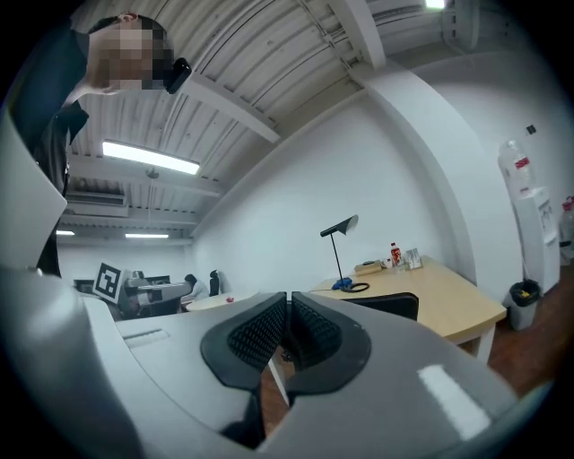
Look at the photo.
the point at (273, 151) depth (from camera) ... 192 cm
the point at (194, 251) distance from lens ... 426 cm
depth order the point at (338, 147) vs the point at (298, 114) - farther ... the point at (298, 114)
